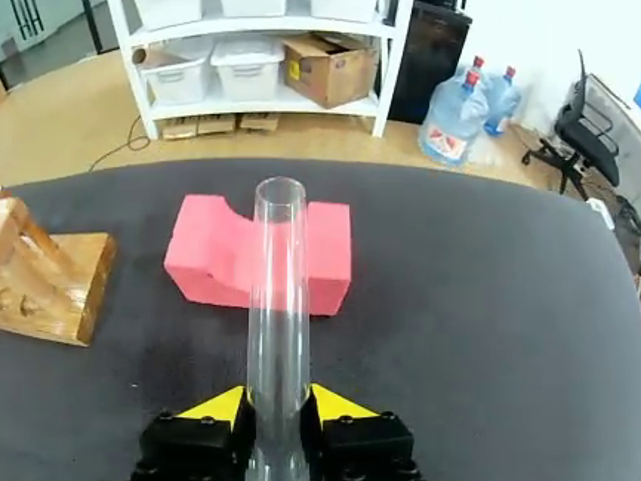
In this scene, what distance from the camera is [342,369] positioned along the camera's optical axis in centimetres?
14.3

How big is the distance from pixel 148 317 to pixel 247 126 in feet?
4.62

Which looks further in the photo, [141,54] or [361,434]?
[141,54]

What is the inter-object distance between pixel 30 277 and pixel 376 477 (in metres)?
0.16

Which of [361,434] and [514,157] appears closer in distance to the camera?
[361,434]

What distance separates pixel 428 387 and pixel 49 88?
11.447 ft

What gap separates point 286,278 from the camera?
0.11 metres

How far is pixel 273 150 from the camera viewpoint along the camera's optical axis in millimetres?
1370

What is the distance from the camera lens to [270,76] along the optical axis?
119.8 centimetres

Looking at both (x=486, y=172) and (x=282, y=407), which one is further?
(x=486, y=172)

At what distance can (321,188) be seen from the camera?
209 millimetres

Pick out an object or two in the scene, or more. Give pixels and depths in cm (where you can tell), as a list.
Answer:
- block [222, 252]: 13.6 cm
- clear glass test tube [277, 301]

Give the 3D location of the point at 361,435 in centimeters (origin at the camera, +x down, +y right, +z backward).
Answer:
(5.1, 1.2, -7.0)

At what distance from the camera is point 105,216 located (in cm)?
17.9

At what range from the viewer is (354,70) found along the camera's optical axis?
1.23 m

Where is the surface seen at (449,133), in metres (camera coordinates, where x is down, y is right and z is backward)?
(-0.499, 0.597, -1.302)

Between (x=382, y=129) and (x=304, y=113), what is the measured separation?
1.354 feet

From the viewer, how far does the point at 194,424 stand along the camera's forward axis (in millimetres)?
70
